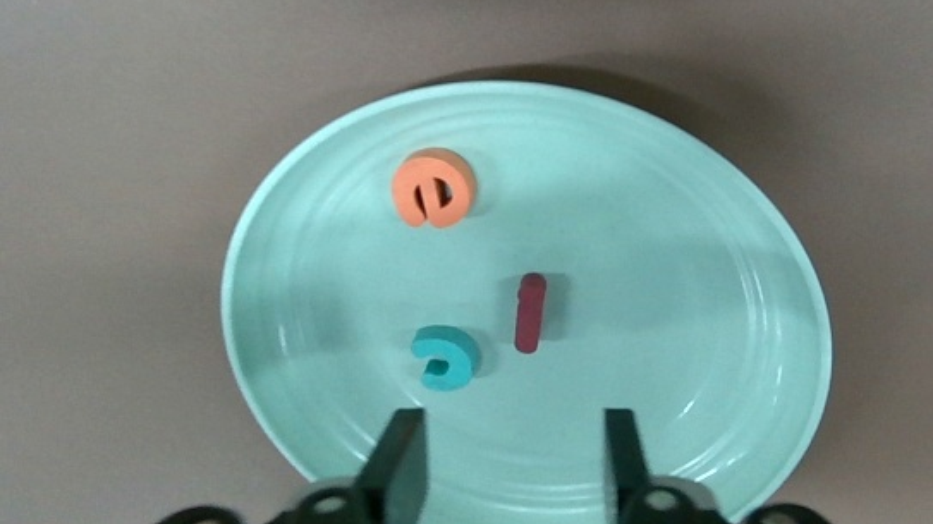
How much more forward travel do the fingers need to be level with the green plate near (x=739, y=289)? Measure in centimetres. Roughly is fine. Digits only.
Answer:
5
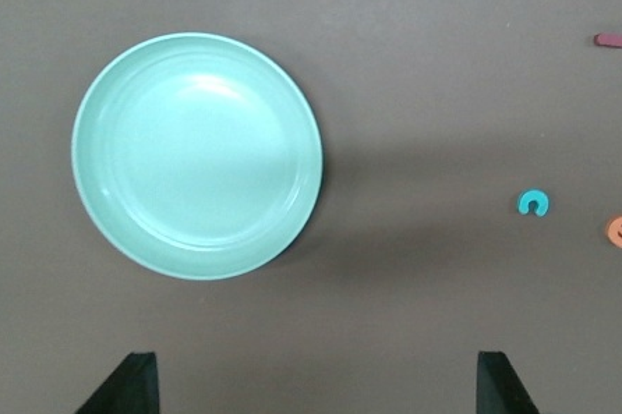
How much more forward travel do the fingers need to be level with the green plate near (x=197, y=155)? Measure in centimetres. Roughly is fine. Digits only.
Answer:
28
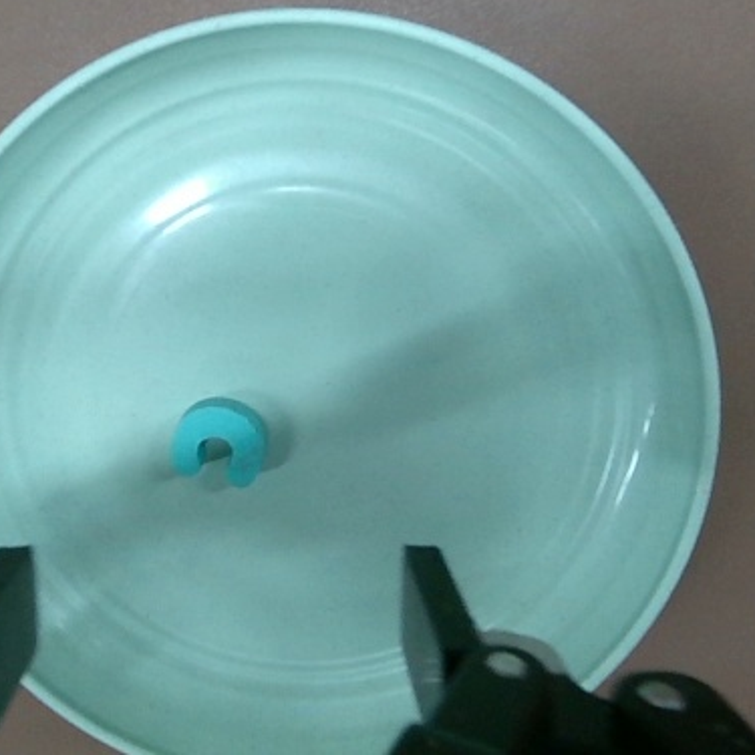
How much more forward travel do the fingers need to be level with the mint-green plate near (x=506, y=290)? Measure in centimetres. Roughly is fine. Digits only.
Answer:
4
